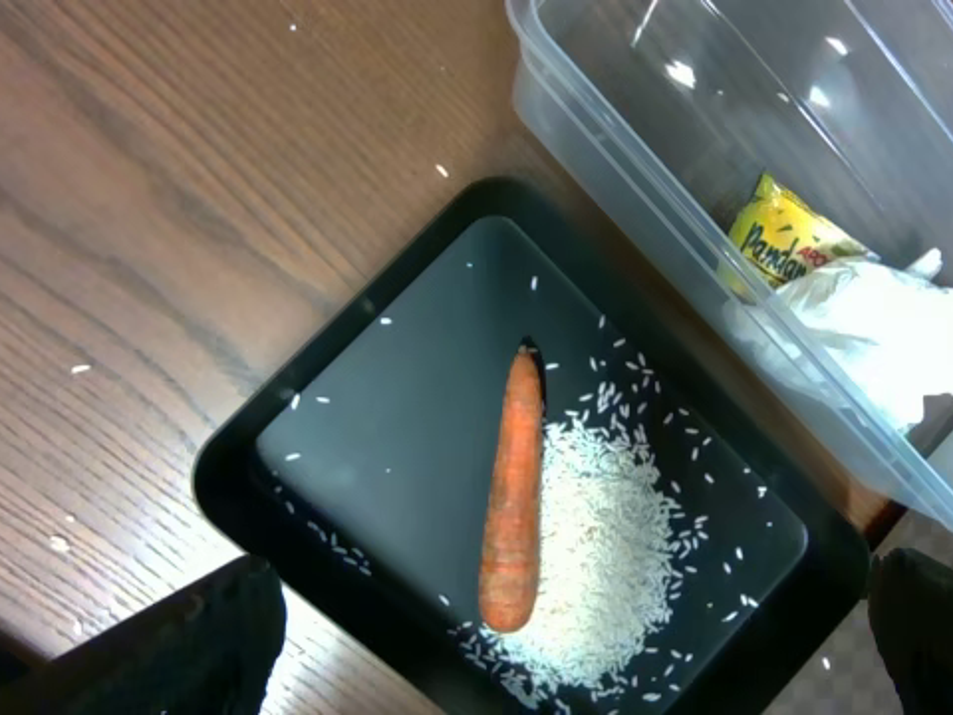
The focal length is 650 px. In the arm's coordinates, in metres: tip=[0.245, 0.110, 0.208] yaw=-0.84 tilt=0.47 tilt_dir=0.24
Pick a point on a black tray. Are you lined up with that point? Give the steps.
Black tray: at (342, 479)
Going straight down, the gripper lands at: (460, 407)
Error right in the image ~ -0.053 m
Error up in the image ~ -0.033 m
Image right, in the arm's axes = (cos(yaw), sin(yaw)) = (cos(-0.84), sin(-0.84)) = (0.667, -0.745)
Image up, in the arm's axes = (-sin(yaw), cos(yaw)) = (0.745, 0.667)
Move = error right * image right + error up * image up = -0.053 * (0.667, -0.745) + (-0.033) * (0.745, 0.667) = (-0.060, 0.017) m
New position = tip + move = (0.245, 0.110) + (-0.060, 0.017) = (0.185, 0.127) m
Distance to move = sqrt((-0.060)**2 + 0.017**2) = 0.062 m
Lined up (within 0.02 m)? 0.062 >= 0.02, so no
